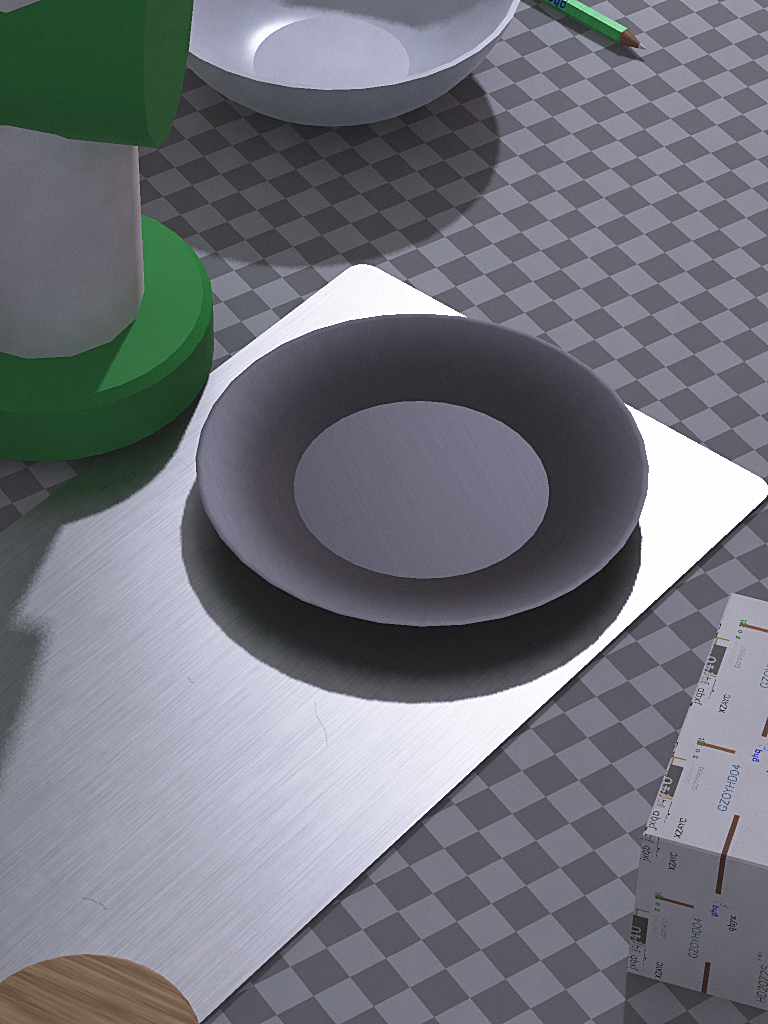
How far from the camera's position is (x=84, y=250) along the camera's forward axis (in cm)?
129.6

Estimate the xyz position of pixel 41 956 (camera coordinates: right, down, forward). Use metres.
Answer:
(-0.123, 0.160, 1.150)

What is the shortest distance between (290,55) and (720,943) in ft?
1.903

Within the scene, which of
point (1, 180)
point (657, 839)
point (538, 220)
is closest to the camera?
point (657, 839)

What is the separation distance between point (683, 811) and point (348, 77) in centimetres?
53.7

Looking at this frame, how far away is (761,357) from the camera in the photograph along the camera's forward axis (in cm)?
139.4

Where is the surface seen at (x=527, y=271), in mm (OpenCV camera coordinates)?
(64, -108, 1433)

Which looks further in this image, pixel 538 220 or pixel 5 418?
pixel 538 220

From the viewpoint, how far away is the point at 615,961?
115.7 cm

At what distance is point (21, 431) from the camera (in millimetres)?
1318

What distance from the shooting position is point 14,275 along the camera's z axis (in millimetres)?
1298

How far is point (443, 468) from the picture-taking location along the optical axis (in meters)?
1.330

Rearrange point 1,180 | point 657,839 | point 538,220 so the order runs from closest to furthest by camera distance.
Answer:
point 657,839 < point 1,180 < point 538,220

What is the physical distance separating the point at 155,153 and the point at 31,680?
338 mm

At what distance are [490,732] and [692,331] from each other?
10.14 inches

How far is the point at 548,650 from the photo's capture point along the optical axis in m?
1.263

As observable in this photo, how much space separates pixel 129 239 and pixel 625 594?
0.251 metres

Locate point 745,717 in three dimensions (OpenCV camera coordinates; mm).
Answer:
(129, 73, 1138)

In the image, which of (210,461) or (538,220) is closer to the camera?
(210,461)

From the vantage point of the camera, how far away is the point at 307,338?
1.365 meters

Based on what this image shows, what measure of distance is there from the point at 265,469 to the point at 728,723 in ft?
0.881

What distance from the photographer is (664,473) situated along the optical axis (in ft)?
4.384
